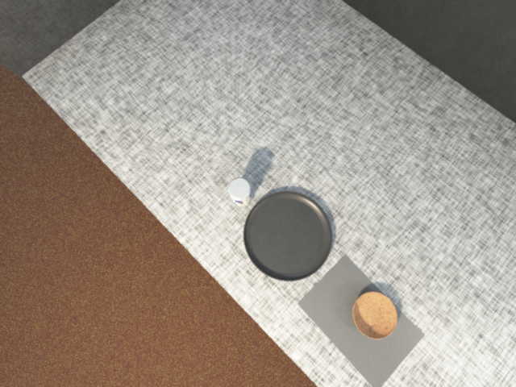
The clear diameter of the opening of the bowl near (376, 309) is 12 centimeters.
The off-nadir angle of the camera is 12 degrees.
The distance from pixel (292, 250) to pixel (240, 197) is 24 centimeters.
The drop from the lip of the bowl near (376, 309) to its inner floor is 3 centimeters.
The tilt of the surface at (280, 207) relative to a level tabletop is 0 degrees.
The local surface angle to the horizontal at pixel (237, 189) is 0 degrees.
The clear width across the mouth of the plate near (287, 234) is 27 centimeters.
